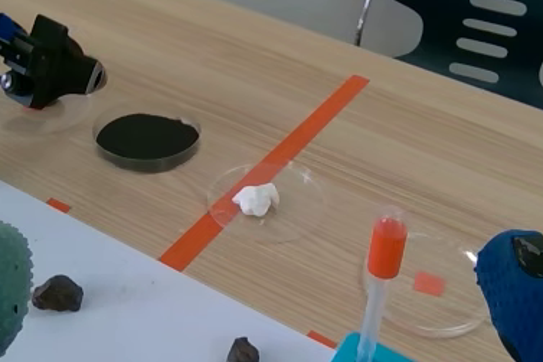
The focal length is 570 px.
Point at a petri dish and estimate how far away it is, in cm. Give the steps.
Position in the image: (297, 212)
Edges: (207, 207), (324, 200)
Span in the image = sqrt((324 - 207)**2 + (207 - 200)**2) = 117 px
Real span ~ 9.1 cm
Depth = focal length * real span / span in the image = 570 * 9.1 / 117 = 44.3 cm
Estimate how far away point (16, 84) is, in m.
0.45
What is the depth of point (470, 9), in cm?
113.5
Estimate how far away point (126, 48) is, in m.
0.58
